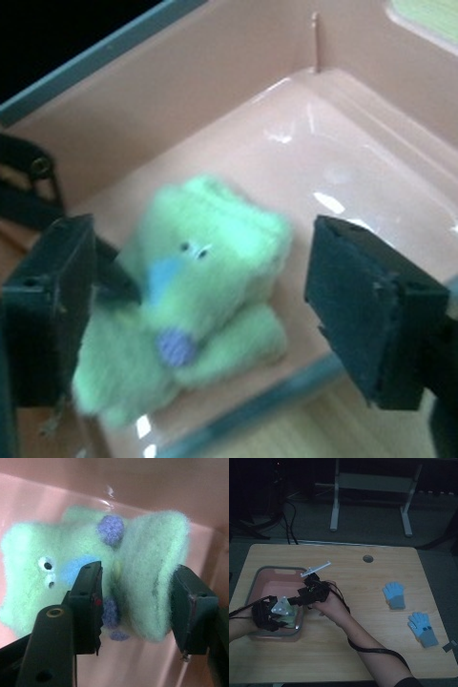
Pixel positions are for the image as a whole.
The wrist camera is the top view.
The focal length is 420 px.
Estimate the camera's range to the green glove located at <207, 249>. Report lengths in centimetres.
Relative to the camera, the green glove located at <207, 249> sits at a depth of 17.9 cm.
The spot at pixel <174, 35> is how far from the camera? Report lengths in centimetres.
Measured from the camera, the spot at pixel <174, 35> is 22.6 cm away.
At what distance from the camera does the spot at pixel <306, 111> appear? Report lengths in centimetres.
In this image, the depth of the spot at pixel <306, 111> is roughly 26.8 cm.
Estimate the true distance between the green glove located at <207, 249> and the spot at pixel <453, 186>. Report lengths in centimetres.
Measured in 3D, the distance from the green glove located at <207, 249> to the spot at pixel <453, 186> is 13.0 cm.
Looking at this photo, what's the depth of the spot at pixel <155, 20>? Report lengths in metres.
Relative to the camera, the spot at pixel <155, 20> sits at a depth of 0.217 m.
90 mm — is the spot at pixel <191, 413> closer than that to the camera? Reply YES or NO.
NO
